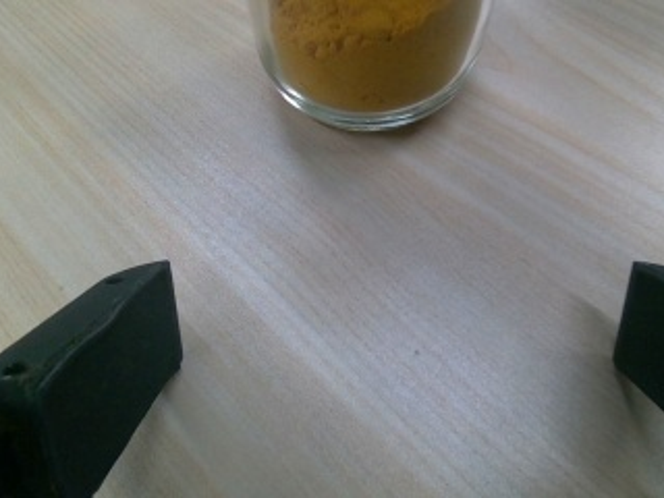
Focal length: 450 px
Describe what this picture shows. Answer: Two dark gripper fingers are spread apart over a pale wood-grain surface, with a clear container of yellow-orange powder partly visible at the top.
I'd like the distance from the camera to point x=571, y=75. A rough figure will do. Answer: 4 inches, roughly.
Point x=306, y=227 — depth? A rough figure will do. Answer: Approximately 3 inches.
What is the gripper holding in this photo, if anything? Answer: Nothing
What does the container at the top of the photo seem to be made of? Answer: Clear glass
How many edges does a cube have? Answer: A cube has twelve edges.
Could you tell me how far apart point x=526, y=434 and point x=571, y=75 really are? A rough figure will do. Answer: I'd say 3 inches.
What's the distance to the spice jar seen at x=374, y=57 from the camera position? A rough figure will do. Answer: Roughly 3 inches from the viewpoint.
